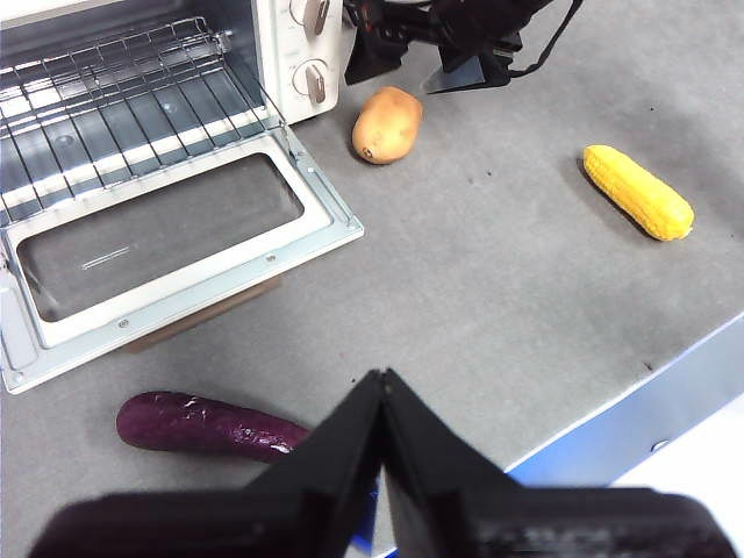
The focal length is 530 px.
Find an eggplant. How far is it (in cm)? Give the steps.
Position in the image: (210, 424)
Edge pixels: (208, 454), (214, 400)
Size in the image = √((214 − 208)² + (454 − 400)²) = 54 px
Physical size ≈ 3.9 cm
Depth = focal length × physical size ÷ size in the image = 530 × 3.9 ÷ 54 = 38.3 cm
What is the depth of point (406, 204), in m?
0.55
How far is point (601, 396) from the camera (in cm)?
46.8
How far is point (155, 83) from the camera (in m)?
0.54
